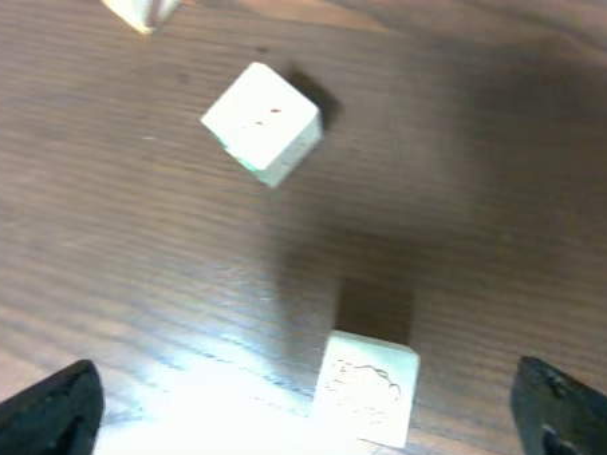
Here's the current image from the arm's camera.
(1) How much farther forward along the gripper's axis is the small cream-white wooden ladybird cube located at x=263, y=119 than the fingertips (centimeters)? Just the number.
Solution: 8.9
(2) Within 2 centimetres, is the end effector aimed at the small cream-white wooden ladybird cube located at x=263, y=119? Reply YES or NO.
Solution: NO
